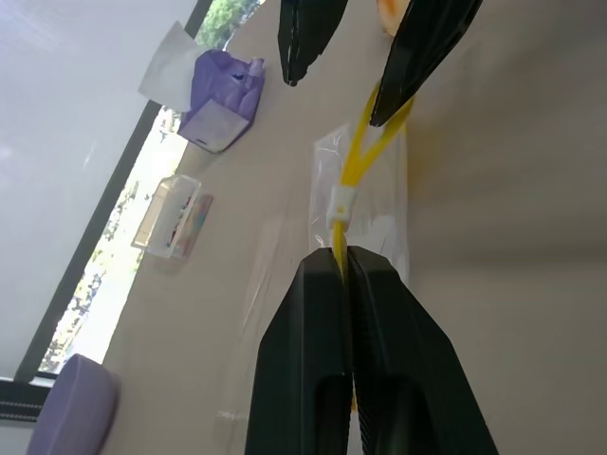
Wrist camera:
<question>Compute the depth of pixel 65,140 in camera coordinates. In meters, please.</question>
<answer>0.729</answer>
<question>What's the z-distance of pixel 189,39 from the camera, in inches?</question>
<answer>16.4</answer>
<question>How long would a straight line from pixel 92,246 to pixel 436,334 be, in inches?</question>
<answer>33.2</answer>
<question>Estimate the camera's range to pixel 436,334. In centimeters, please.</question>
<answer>6.6</answer>
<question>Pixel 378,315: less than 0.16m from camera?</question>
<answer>Yes</answer>
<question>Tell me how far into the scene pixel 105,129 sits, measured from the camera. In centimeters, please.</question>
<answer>77.9</answer>
